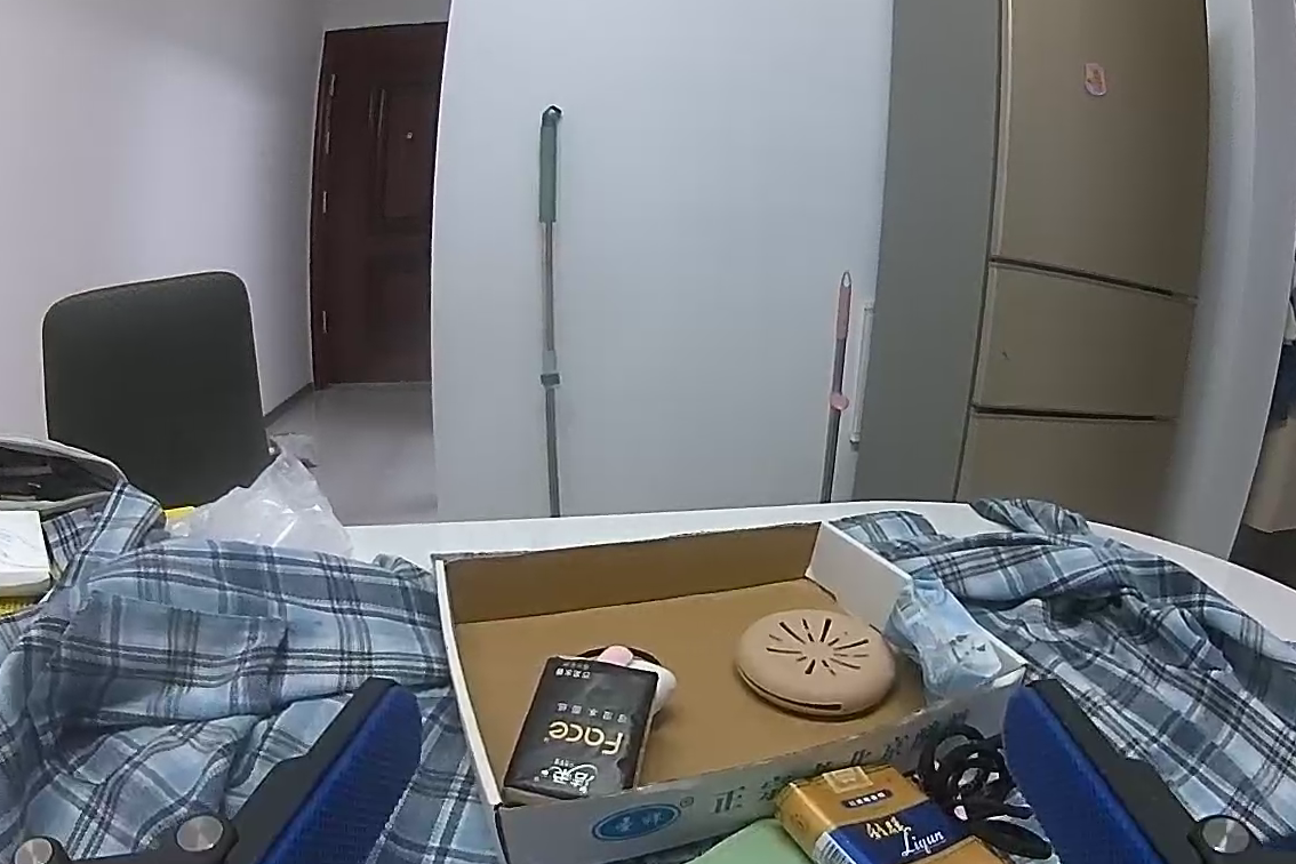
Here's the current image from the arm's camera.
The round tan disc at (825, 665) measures 3.1 inches across.
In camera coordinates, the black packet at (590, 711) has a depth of 10.2 inches.
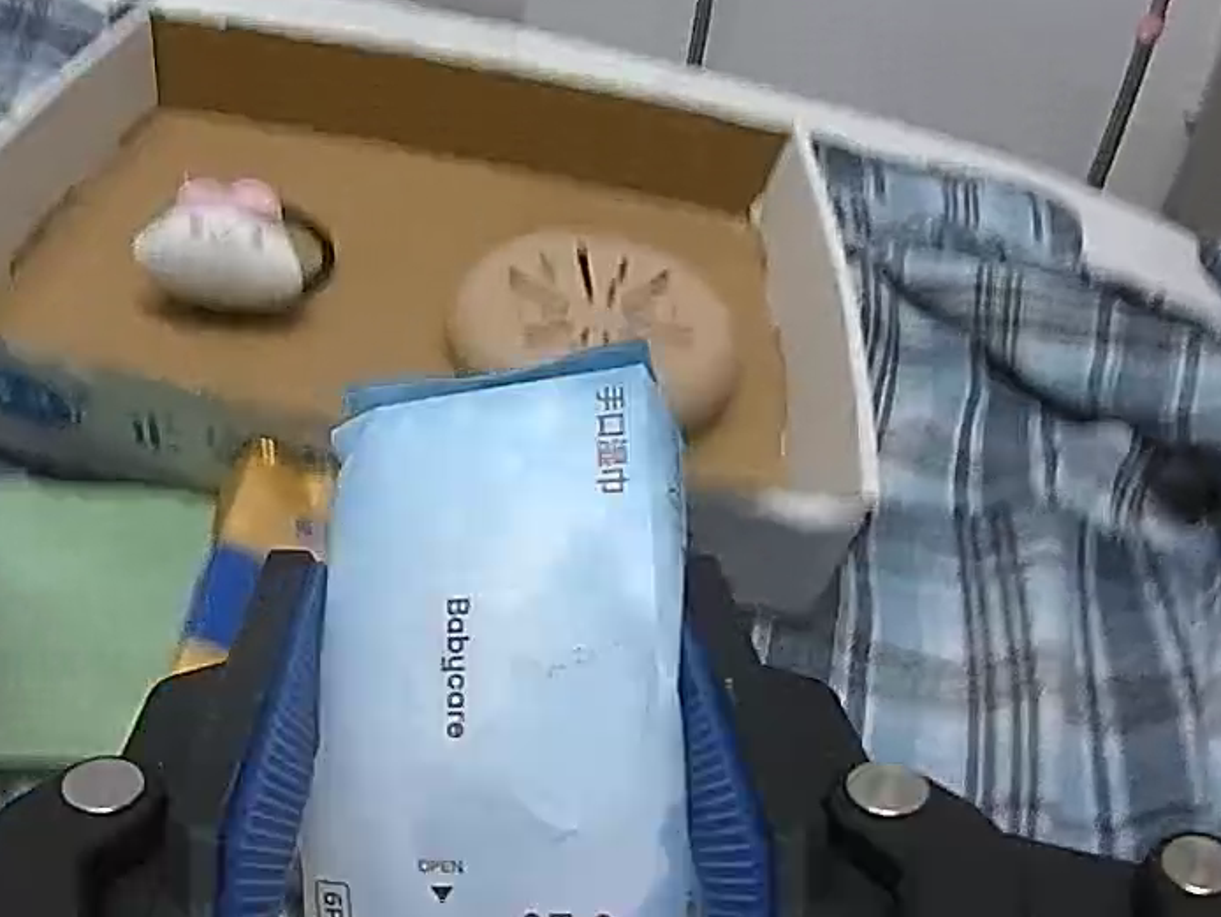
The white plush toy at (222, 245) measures 1.8 inches across.
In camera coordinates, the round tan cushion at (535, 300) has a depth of 12.0 inches.
